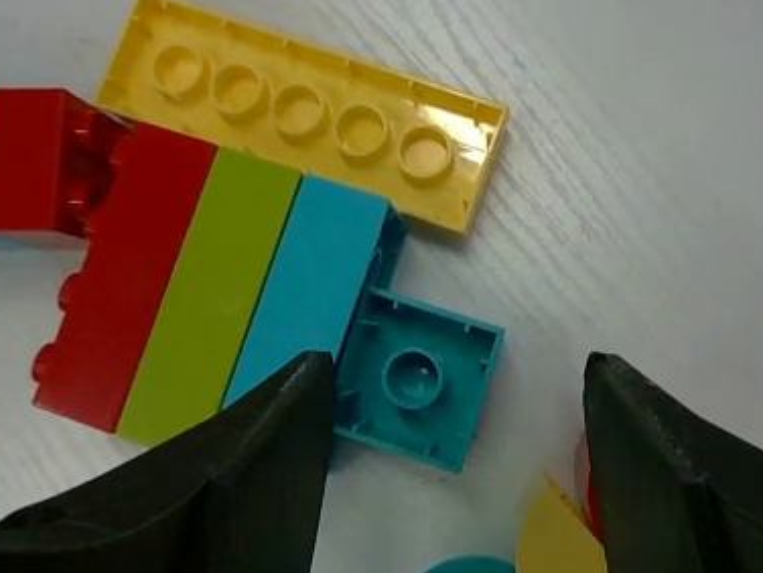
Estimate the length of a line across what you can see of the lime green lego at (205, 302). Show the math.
Real span ≈ 1.8 cm
Edges: (166, 288), (250, 319)
Span in the image = √((250 − 166)² + (319 − 288)²) = 90 px
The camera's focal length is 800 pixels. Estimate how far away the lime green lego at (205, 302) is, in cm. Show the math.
Depth = focal length × real span ÷ span in the image = 800 × 1.8 ÷ 90 = 16.0 cm
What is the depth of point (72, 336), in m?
0.162
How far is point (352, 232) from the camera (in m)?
0.161
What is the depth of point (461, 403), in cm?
17.0
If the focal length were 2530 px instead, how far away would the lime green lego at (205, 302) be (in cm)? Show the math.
Depth = focal length × real span ÷ span in the image = 2530 × 1.8 ÷ 90 = 50.6 cm
